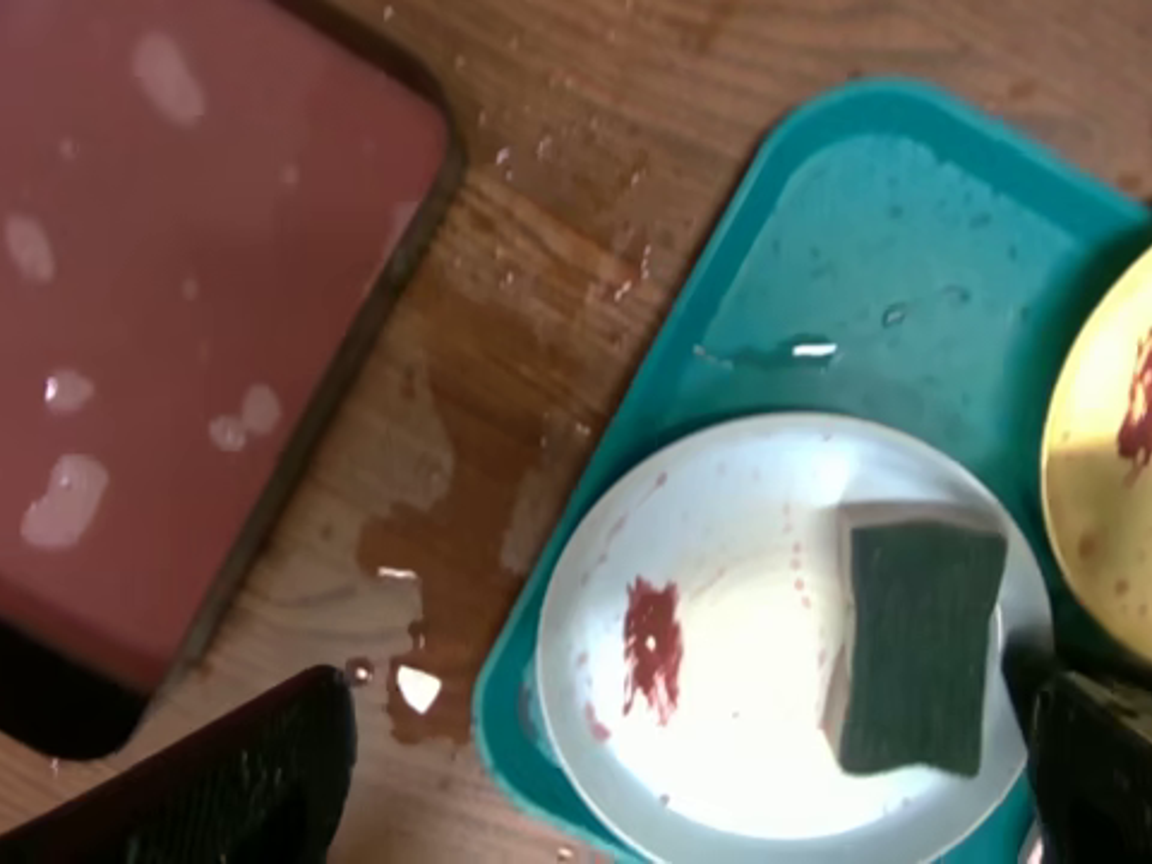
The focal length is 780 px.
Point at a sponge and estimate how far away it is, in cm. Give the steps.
Location: (922, 553)
Edge pixels: (852, 636), (986, 648)
Span in the image = sqrt((986 - 852)**2 + (648 - 636)**2) = 135 px
Physical span ~ 4.7 cm
Depth = focal length * physical span / span in the image = 780 * 4.7 / 135 = 27.2 cm
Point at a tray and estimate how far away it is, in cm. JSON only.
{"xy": [918, 253], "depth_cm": 28.1}
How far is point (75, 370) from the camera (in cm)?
28.6
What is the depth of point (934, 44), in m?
0.273
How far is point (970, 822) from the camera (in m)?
0.296
